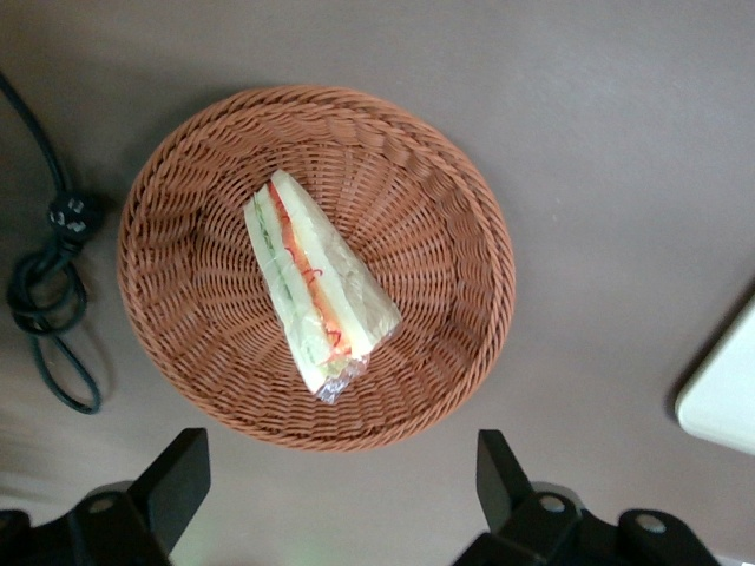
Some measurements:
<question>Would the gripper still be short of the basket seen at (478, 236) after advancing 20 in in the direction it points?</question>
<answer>no</answer>
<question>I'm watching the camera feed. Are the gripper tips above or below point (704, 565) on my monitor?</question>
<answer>above</answer>
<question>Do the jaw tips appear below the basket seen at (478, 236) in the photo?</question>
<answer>yes</answer>
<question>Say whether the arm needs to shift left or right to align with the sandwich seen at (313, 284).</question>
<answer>left</answer>
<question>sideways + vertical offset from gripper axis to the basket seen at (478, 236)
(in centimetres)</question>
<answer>right: 8.2, up: 6.2</answer>
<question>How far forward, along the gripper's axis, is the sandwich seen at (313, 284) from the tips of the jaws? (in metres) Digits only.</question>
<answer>0.135</answer>
